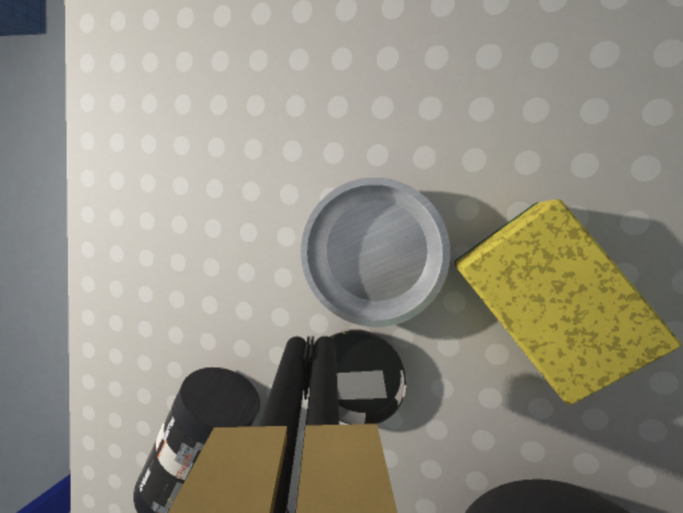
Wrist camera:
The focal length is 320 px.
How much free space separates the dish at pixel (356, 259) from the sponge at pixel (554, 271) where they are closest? 5 mm
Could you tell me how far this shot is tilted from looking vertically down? 14°
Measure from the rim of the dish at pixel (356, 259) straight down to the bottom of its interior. 18 mm
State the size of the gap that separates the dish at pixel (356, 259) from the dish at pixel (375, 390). 9 mm
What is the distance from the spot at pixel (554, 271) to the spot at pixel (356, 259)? 115 mm
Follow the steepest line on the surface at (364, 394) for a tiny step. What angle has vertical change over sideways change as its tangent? 0°
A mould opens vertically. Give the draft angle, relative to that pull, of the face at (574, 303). 90°
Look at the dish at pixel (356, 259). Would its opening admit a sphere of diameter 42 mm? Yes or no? yes
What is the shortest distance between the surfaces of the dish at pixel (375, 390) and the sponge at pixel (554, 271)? 66 mm
